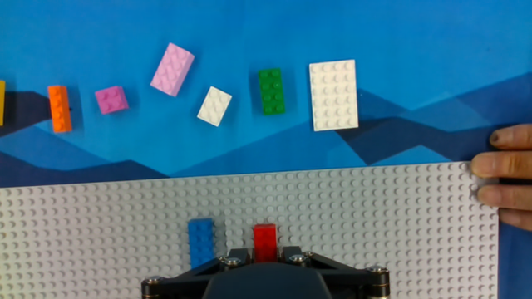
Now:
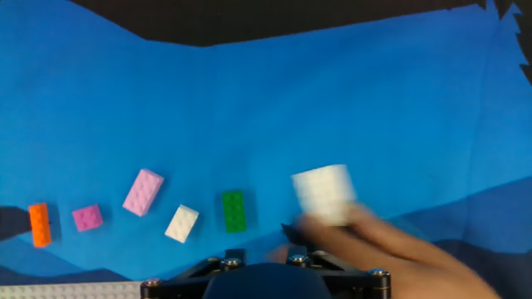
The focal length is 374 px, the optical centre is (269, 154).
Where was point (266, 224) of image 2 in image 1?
[306, 108]
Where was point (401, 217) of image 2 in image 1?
[456, 96]
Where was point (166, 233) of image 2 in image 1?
[199, 116]
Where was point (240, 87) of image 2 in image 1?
out of view
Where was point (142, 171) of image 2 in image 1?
[171, 45]
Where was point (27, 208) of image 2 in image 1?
[46, 90]
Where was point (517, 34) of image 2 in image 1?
out of view
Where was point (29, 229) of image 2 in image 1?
[48, 116]
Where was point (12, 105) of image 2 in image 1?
out of view
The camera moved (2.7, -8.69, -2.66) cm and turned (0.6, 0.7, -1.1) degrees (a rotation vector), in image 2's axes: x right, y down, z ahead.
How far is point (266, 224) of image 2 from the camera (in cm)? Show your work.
Match in image 1: (306, 108)
Lens distortion: small
With the camera's turn undone = (306, 108) rotated by (-0.6, -0.7, 1.1) degrees = (302, 113)
Parallax in y = 113 - 224 = -111 px
Pixels from centre = 113 - 154 = -41 px
Depth = (focal length * move down - pixels from centre * move ahead) / parallax = (374 * (-8.69) - (-41) * (-2.66)) / (-111) = (-3250.06 - 109.06) / (-111) = -3359.12 / (-111) = 30.3 cm
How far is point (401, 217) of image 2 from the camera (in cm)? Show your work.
Match in image 1: (456, 96)
Lens distortion: small
With the camera's turn undone = (456, 96) rotated by (-0.6, -0.7, 1.1) degrees = (451, 104)
Parallax in y = 104 - 217 = -113 px
Pixels from centre = 104 - 154 = -50 px
Depth = (focal length * move down - pixels from centre * move ahead) / parallax = (374 * (-8.69) - (-50) * (-2.66)) / (-113) = (-3250.06 - 133) / (-113) = -3383.06 / (-113) = 29.9 cm
